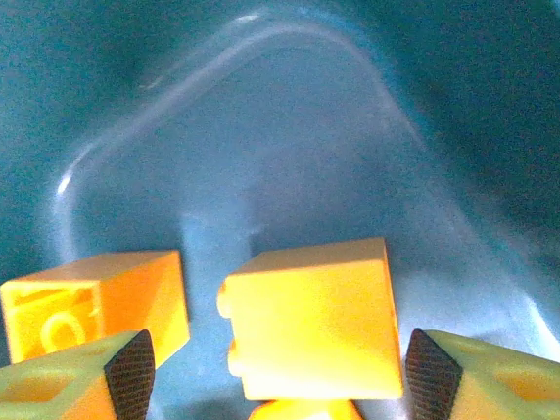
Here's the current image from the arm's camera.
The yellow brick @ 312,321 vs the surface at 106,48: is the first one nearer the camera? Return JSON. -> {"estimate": true}
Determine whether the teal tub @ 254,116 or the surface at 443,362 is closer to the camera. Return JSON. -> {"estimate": "surface at 443,362"}
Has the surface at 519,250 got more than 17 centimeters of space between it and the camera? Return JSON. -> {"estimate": false}
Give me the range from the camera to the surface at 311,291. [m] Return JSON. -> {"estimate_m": 0.09}
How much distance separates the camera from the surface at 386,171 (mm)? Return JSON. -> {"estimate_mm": 113}
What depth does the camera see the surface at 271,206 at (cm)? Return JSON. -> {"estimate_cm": 12}
